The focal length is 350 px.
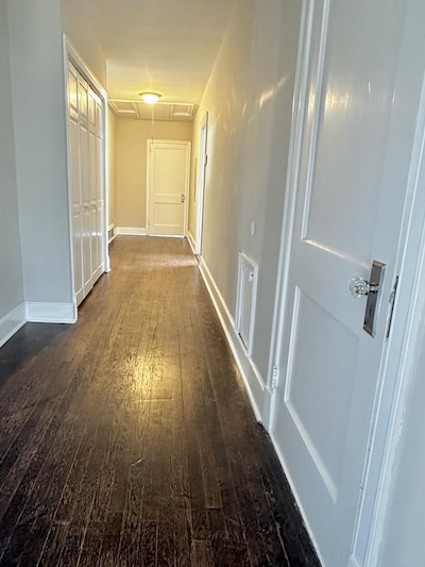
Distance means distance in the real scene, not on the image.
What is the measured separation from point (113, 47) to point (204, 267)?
2.84 metres

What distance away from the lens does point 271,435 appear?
1755 mm

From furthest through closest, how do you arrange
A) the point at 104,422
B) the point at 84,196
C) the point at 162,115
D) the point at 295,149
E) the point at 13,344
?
the point at 162,115
the point at 84,196
the point at 13,344
the point at 104,422
the point at 295,149

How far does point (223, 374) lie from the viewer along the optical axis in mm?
2308

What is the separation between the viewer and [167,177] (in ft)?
25.8

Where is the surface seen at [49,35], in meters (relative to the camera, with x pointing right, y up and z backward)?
(-1.19, 1.81, -2.34)

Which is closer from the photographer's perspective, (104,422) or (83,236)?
(104,422)

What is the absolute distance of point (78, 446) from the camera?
158cm

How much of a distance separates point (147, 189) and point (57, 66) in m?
5.55

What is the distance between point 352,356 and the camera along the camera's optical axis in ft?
3.49

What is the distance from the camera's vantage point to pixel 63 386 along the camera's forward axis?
2.02 metres

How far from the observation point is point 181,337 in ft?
9.21

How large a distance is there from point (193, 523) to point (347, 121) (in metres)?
1.42

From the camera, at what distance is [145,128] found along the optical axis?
7.61 metres

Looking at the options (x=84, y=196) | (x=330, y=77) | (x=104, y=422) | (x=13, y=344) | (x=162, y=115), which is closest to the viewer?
(x=330, y=77)

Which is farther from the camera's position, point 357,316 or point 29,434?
point 29,434

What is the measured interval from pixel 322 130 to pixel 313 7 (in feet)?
1.65

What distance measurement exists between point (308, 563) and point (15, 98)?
313 centimetres

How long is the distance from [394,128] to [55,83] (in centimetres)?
253

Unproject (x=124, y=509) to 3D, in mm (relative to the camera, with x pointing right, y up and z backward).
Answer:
(-329, -812, -1308)

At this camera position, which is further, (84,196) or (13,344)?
(84,196)

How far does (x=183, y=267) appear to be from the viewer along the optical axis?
17.0 ft

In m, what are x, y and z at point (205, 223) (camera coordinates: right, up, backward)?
(-0.13, 0.86, -4.92)
